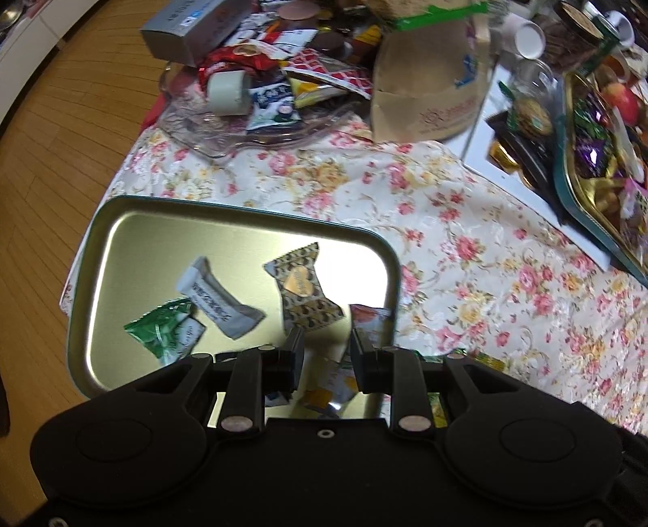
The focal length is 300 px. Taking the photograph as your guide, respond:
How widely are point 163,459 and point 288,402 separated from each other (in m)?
0.21

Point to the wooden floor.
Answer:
(60, 142)

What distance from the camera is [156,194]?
0.881 ft

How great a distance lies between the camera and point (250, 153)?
0.26m

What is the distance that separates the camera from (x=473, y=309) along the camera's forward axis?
0.25m

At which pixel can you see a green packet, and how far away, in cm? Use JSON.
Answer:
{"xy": [163, 330], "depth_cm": 22.2}

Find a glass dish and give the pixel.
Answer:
[242, 129]

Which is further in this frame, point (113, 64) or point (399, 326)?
point (113, 64)

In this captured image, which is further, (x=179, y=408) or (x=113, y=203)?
(x=113, y=203)

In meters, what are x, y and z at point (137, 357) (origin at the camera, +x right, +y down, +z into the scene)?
(-0.185, 0.091, 0.242)

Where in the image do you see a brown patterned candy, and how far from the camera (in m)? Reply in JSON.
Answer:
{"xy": [301, 288], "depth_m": 0.241}

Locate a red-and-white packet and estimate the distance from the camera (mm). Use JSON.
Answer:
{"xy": [371, 318], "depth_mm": 241}

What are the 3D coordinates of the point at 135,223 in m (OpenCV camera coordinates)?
(-0.198, -0.042, 0.265)

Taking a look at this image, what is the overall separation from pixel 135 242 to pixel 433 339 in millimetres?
303

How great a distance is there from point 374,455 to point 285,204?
24.1 centimetres

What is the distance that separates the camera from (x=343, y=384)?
0.24 meters

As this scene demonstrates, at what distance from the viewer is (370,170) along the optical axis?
0.25 meters

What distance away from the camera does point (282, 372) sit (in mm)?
99

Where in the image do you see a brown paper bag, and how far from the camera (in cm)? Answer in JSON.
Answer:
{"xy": [429, 81], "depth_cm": 21.4}

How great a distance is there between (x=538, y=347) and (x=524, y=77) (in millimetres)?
302

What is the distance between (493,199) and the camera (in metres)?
0.24

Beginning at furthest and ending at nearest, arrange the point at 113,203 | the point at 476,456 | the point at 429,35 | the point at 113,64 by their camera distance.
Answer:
the point at 113,64 → the point at 113,203 → the point at 429,35 → the point at 476,456

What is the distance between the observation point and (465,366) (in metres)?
0.08
